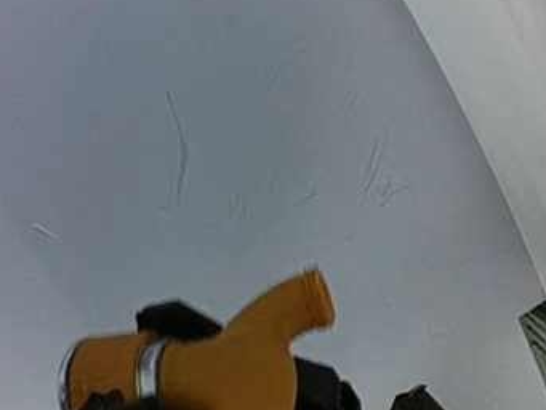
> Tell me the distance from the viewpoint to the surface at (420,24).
Approx. 509 mm.
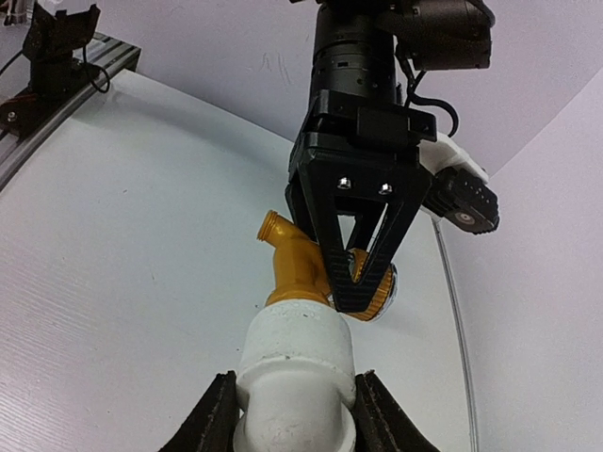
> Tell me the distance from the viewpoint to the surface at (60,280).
Approx. 260 mm.
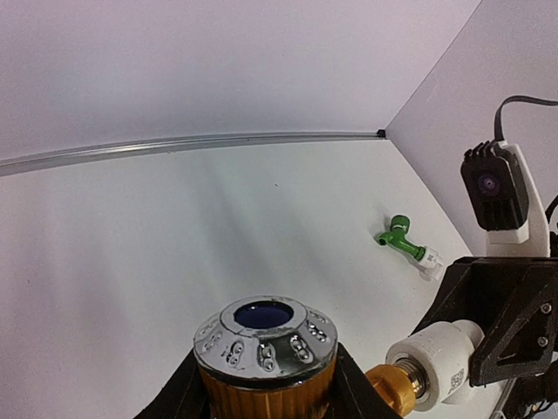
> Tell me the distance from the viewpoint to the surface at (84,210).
Approx. 345 mm.
